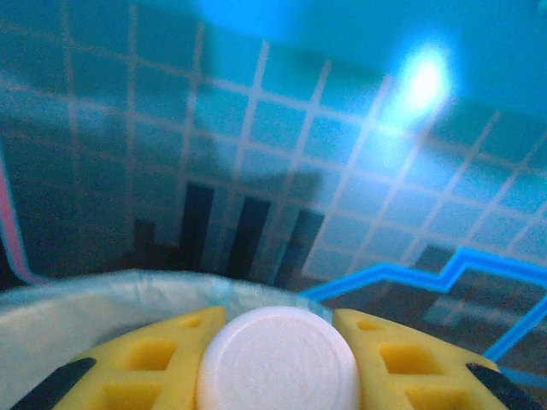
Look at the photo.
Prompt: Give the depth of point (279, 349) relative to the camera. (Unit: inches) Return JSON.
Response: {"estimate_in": 2.7}

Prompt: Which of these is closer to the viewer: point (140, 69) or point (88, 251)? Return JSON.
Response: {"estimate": "point (140, 69)"}

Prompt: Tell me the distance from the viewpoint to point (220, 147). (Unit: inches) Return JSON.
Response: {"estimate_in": 8.9}

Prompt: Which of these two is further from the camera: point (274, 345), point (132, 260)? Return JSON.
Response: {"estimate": "point (132, 260)"}

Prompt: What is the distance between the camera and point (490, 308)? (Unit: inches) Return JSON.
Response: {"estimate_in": 11.9}

